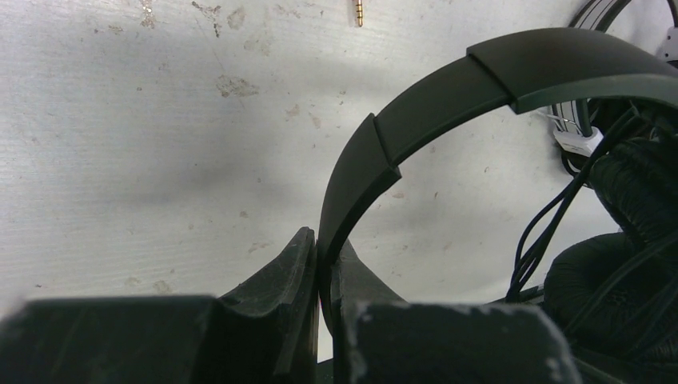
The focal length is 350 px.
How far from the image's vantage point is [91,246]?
0.571 ft

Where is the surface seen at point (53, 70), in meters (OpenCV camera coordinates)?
(-0.116, -0.052, 0.140)

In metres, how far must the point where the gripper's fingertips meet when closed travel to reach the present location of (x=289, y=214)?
0.082

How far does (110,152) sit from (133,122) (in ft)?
0.059

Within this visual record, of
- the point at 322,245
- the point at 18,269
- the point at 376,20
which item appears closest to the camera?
the point at 322,245

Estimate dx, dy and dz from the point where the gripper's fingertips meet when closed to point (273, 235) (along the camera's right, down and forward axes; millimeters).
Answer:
(-37, 9, 78)

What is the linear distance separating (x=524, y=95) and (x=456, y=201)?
251 mm

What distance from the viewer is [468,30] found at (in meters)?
0.243

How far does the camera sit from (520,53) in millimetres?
82

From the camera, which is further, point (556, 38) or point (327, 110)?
point (327, 110)

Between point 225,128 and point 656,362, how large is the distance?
0.217m

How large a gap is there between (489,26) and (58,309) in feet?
0.960

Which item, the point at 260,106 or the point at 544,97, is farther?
the point at 260,106

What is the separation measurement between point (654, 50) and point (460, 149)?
12.06 inches

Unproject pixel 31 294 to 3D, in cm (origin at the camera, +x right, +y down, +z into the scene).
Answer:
(-15.1, 4.8, 16.9)

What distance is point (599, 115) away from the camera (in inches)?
12.56

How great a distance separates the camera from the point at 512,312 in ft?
0.109

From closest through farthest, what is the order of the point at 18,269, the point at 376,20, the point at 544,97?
the point at 544,97 → the point at 18,269 → the point at 376,20

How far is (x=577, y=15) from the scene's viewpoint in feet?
0.969

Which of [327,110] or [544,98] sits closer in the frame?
[544,98]

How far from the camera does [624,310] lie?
0.141 metres

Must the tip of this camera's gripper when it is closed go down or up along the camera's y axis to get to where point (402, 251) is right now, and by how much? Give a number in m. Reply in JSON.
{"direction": "down", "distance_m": 0.031}

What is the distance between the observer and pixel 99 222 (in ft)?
0.562

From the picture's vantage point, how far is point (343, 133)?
224 millimetres

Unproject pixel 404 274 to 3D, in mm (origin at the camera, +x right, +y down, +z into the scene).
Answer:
(62, 72, 318)

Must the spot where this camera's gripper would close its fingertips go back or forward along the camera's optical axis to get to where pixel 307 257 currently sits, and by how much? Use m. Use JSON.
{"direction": "back", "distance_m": 0.043}

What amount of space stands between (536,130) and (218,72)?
0.302 m
